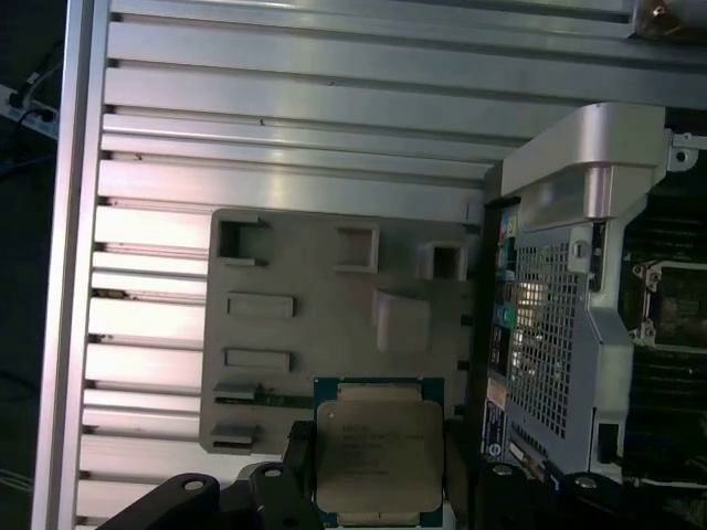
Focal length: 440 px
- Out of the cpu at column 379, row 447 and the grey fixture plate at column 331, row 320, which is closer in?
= cpu
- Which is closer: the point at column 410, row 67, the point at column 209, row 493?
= point at column 209, row 493
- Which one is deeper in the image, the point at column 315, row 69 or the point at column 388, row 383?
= point at column 315, row 69
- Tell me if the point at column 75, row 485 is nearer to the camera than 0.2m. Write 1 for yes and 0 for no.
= 0
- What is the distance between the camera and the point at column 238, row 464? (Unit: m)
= 0.378
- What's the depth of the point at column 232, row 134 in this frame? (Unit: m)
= 0.377
